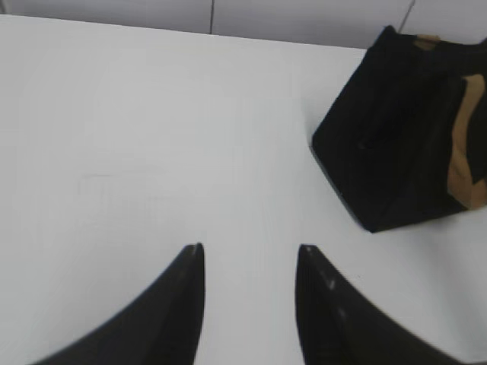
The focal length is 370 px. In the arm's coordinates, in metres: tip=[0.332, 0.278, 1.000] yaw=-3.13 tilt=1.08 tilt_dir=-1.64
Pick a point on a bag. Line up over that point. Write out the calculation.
Bag: at (403, 145)
Where the gripper would land: below the image
Offset right in the image ≈ 0.155 m
Offset up in the image ≈ 0.187 m
Image right, in the arm's axes = (cos(yaw), sin(yaw)) = (cos(-3.13), sin(-3.13)) = (-1.000, -0.012)
Image up, in the arm's axes = (-sin(yaw), cos(yaw)) = (0.012, -1.000)
Move = offset right · image right + offset up · image up = 0.155 · (-1.000, -0.012) + 0.187 · (0.012, -1.000) = (-0.153, -0.189) m
Goal = tip + move = (0.332, 0.278) + (-0.153, -0.189) = (0.179, 0.089) m
Length of the move = √((-0.153)² + (-0.189)²) = 0.243 m
Lined up already (within 0.02 m)? 0.243 ≥ 0.02, so no
